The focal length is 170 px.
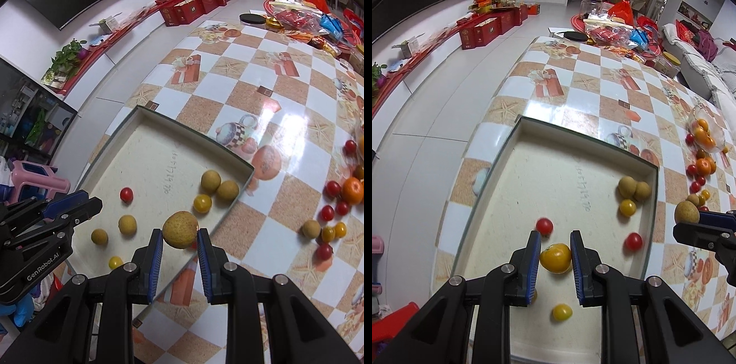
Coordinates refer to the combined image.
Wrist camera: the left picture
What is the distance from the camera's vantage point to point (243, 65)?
268 mm

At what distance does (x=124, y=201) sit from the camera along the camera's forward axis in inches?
9.53

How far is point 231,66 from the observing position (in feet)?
0.90

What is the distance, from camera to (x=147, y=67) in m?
1.19

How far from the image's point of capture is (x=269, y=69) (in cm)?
25.1

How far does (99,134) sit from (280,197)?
1231 mm

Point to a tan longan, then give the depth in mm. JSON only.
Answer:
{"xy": [179, 229], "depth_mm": 110}

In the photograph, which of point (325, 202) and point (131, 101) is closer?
point (325, 202)

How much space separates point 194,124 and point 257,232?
0.18m

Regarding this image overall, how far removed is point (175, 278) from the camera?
0.19 m

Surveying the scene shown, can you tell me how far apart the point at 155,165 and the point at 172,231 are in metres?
0.16

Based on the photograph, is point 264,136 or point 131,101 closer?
point 264,136

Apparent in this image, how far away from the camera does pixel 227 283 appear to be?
68 millimetres

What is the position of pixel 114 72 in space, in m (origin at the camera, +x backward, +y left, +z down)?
(-1.305, 0.624, -1.049)

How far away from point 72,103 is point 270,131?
4.892 ft

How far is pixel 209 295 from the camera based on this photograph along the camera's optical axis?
6.5 centimetres

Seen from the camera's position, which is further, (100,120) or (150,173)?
(100,120)

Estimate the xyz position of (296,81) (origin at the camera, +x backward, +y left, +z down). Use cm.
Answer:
(-22.9, -21.5, -19.3)

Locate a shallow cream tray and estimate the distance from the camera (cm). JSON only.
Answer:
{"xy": [155, 114], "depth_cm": 25.3}
